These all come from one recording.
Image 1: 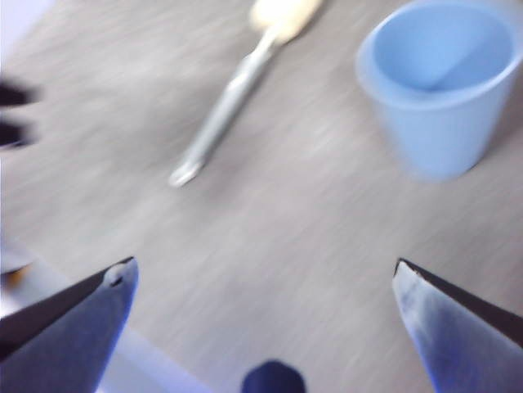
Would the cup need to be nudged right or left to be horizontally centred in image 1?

left

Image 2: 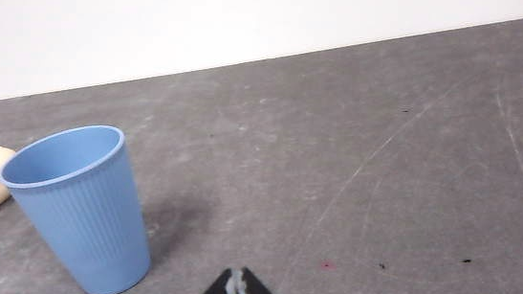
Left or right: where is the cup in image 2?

left

